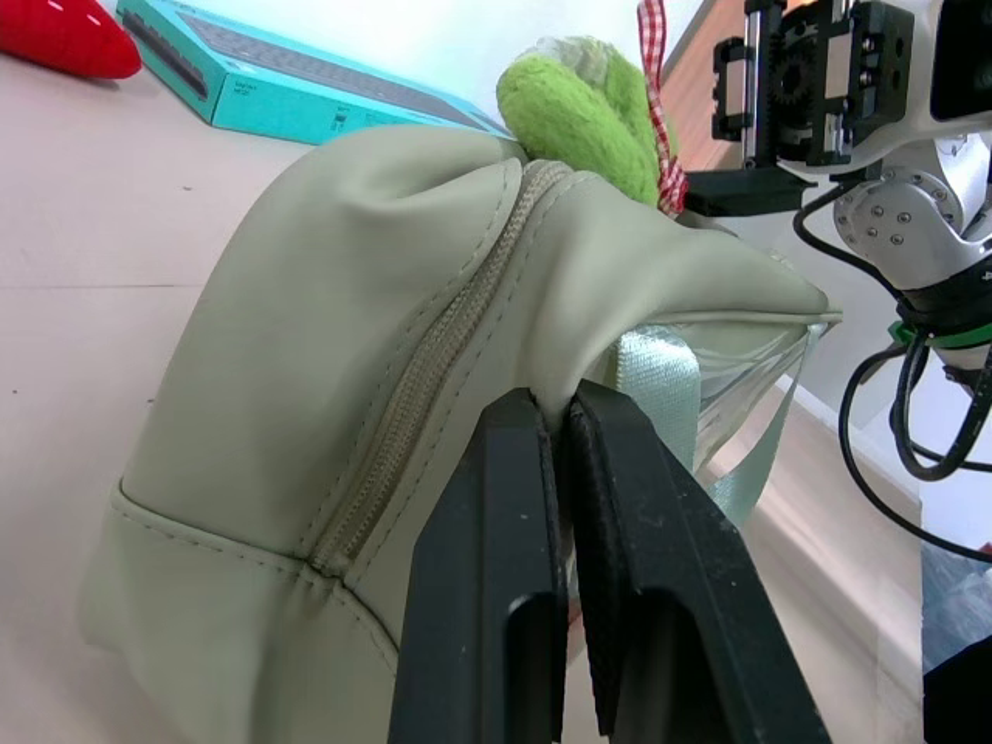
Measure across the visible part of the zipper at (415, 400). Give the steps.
Actual size ≈ 9.0 cm
Opposite edges: (322, 570), (547, 162)
Size in the image = sqrt((547 - 322)^2 + (570 - 162)^2) = 466 px
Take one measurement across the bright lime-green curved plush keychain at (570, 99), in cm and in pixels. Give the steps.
Actual size ≈ 3.9 cm
Opposite edges: (504, 72), (654, 135)
Size in the image = sqrt((654 - 504)^2 + (135 - 72)^2) = 163 px
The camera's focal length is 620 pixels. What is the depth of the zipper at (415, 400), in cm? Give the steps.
Depth = focal length * actual size / size in the image = 620 * 9.0 / 466 = 12.0 cm
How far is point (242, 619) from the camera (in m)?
0.12
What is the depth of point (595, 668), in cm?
6.8
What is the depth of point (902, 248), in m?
0.30
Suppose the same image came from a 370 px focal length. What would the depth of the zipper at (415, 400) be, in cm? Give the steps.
Depth = focal length * actual size / size in the image = 370 * 9.0 / 466 = 7.1 cm
